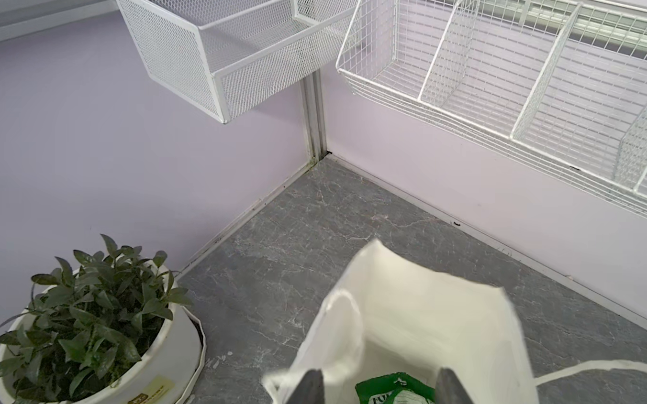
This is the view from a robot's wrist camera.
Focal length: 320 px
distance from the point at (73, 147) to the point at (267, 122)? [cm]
30.4

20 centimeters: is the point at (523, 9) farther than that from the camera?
yes

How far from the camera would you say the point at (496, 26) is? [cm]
39.1

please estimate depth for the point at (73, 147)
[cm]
46.1

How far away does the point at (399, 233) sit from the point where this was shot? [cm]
61.2

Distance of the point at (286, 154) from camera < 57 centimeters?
no

